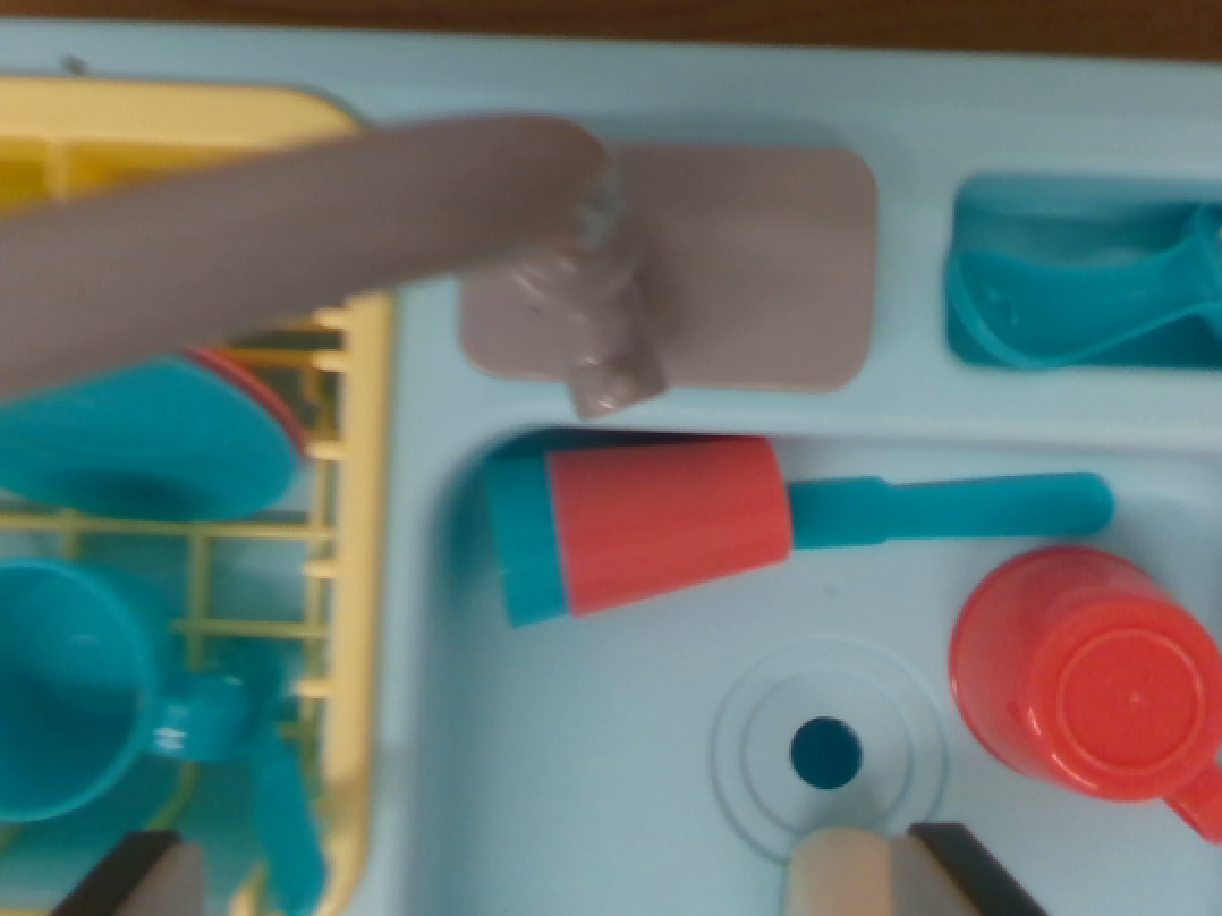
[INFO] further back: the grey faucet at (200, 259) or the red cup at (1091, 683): red cup
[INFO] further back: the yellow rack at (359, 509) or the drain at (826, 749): drain
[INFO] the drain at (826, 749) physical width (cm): 5.7
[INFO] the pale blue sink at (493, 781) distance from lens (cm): 35.4
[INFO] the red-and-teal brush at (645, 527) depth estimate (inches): 12.5
